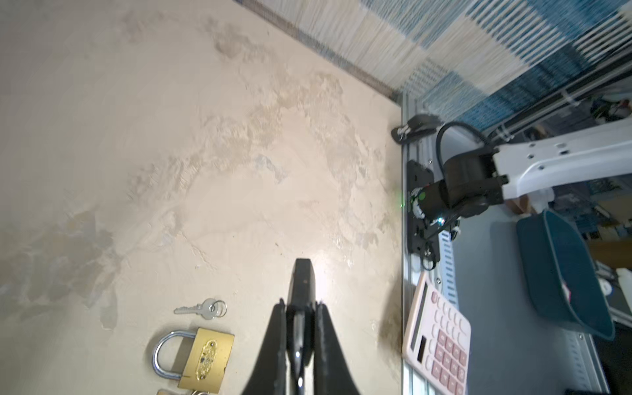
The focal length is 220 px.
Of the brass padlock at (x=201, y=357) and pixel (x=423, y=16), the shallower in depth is the brass padlock at (x=201, y=357).
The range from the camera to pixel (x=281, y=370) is 63 millimetres.
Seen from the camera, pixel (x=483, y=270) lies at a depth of 465 millimetres.
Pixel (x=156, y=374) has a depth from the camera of 214 millimetres.
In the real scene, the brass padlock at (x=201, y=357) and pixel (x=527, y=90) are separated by 803 millimetres, point to point.
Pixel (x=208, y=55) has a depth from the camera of 377 millimetres.
